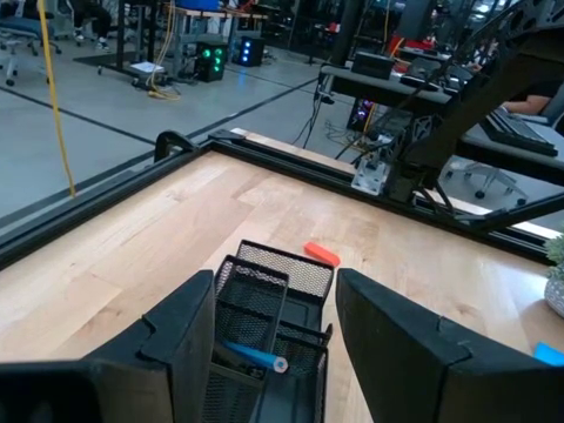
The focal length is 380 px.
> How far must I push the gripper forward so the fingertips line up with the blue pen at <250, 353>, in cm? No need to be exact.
8
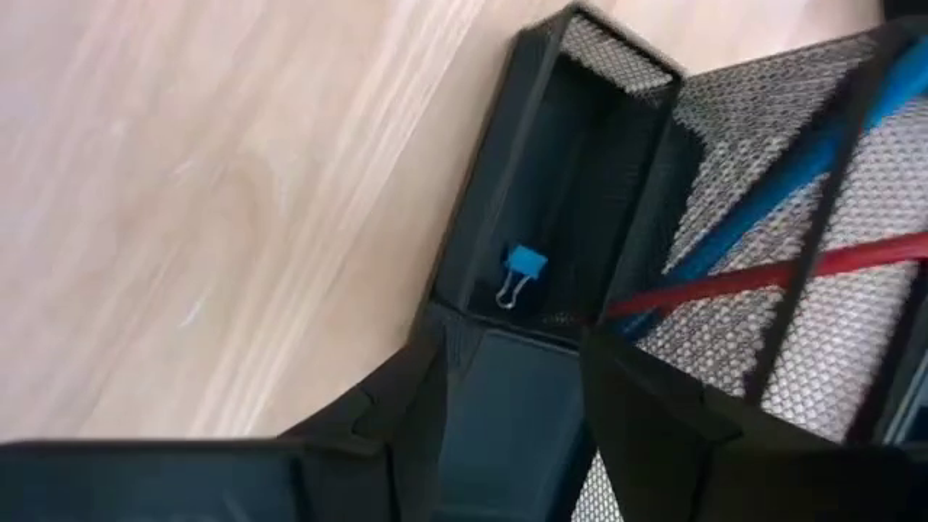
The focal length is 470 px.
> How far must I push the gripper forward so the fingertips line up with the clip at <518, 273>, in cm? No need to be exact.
8
